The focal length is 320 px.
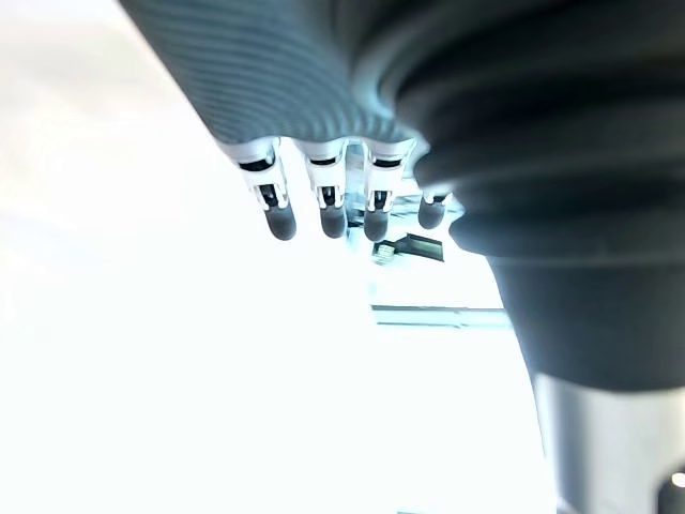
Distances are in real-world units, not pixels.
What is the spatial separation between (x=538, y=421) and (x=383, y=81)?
8.8 cm

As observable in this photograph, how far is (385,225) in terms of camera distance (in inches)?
7.64

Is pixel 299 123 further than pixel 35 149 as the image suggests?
No

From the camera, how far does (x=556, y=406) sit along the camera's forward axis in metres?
0.074

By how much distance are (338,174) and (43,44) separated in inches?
8.45

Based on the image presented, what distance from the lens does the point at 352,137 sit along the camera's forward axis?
100 millimetres

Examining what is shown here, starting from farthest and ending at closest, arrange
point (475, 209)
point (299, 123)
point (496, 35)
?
point (299, 123), point (475, 209), point (496, 35)

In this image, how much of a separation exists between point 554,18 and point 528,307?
0.165 feet

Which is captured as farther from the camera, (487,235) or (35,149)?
(35,149)

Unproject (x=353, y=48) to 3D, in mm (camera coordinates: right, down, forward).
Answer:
(0, -42, 62)

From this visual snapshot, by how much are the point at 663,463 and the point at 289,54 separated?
4.51 inches

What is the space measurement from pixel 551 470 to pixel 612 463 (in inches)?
0.60

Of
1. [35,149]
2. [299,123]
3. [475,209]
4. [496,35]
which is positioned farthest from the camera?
[35,149]

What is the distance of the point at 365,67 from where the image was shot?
0.213 ft

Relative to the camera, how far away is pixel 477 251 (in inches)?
2.79

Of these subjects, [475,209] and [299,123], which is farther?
[299,123]

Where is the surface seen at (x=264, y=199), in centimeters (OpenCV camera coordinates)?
(-3.9, -3.0, 14.4)

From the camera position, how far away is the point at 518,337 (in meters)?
0.076

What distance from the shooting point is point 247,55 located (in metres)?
0.069

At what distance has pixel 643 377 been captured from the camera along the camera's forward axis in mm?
61

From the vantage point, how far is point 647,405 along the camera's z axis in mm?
62

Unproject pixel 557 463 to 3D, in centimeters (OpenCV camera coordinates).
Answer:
(5.0, 4.8, 8.0)

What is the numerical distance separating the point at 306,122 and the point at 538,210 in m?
0.064
